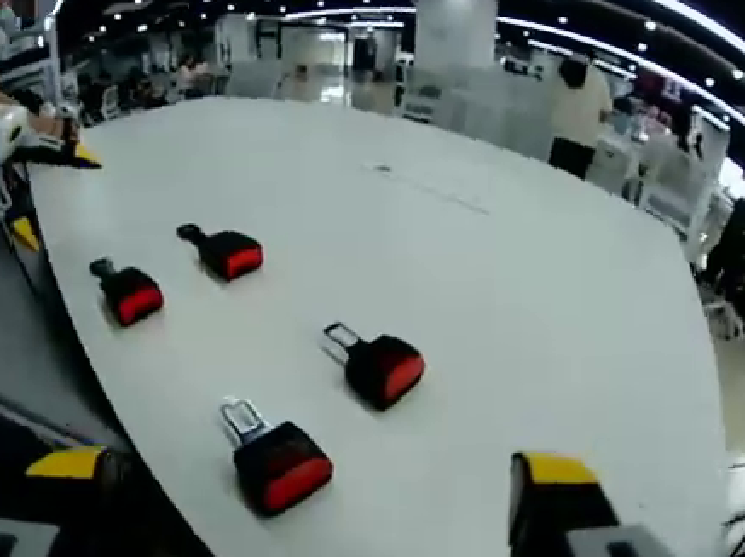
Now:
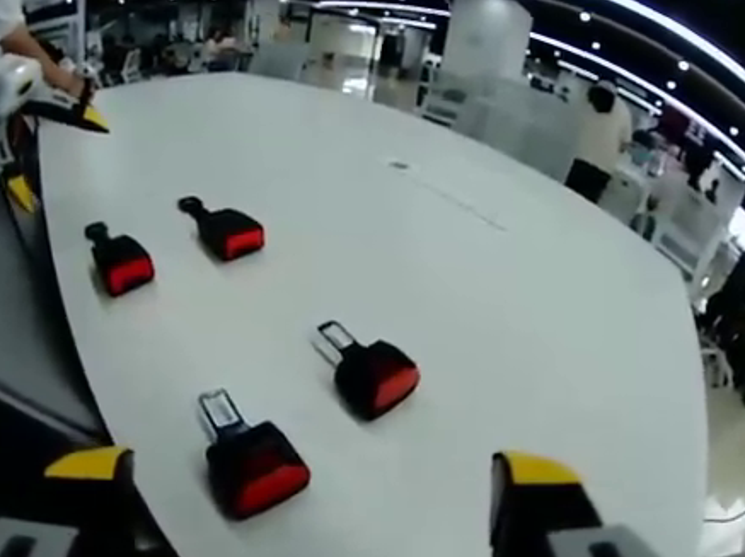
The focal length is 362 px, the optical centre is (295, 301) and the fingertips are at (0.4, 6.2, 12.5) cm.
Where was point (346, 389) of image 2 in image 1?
[357, 384]
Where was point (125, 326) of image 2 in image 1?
[140, 352]
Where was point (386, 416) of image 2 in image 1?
[397, 405]
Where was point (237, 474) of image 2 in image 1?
[263, 474]
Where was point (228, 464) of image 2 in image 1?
[252, 465]
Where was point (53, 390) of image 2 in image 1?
[82, 419]
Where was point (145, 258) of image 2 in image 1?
[153, 286]
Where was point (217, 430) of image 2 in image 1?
[240, 435]
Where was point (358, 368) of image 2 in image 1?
[366, 364]
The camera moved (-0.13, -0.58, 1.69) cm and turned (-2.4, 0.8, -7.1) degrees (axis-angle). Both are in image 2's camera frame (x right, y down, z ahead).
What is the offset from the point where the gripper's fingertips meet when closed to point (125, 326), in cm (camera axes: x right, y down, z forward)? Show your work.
In image 1: (140, 352)
Lens distortion: small
Corrected for the turn = (140, 352) rotated by (2.4, -0.8, 7.1) degrees = (130, 317)
Parallax in y = 317 − 326 = -9 px, too small to triangulate
Depth ≈ 28.6 cm
Right of the camera ≈ -14.6 cm
Down from the camera ≈ 2.1 cm
From the fingertips = (right, down, depth) − fingertips = (-14.6, 2.1, 28.6) − (0.4, 6.2, 12.5) = (-15.0, -4.1, 16.1) cm
Between the fingers? no
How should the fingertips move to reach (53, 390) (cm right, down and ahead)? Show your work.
In image 1: (82, 419)
Lens distortion: too large to triangulate
Depth ≈ 20.0 cm
Right of the camera ≈ -16.4 cm
Down from the camera ≈ 6.1 cm
From the fingertips = (right, down, depth) − fingertips = (-16.4, 6.1, 20.0) − (0.4, 6.2, 12.5) = (-16.8, -0.1, 7.5) cm
Between the fingers? no
